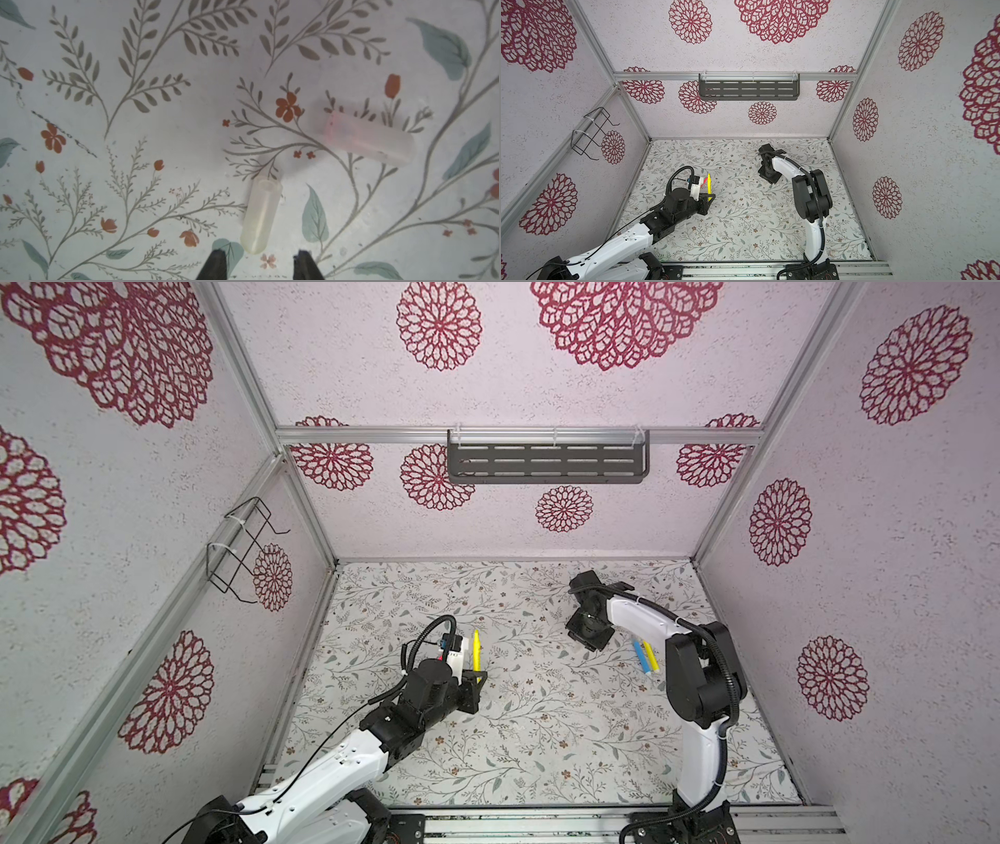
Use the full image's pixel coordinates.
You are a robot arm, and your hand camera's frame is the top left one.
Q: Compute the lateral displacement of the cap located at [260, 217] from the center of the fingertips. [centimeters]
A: 0.1 right
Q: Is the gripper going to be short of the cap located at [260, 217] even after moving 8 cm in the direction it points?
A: nope
